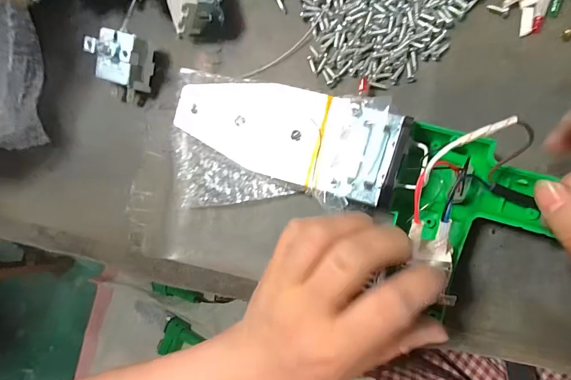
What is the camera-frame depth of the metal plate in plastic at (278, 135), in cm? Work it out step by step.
Edge pixels: (178, 96), (402, 158)
Physical size across the view ≈ 15.5 cm
Size in pixels = √((402 − 178)² + (158 − 96)²) = 232 px
Focal length ≈ 320 px
Distance = focal length × physical size ÷ size in pixels = 320 × 15.5 ÷ 232 = 21.4 cm
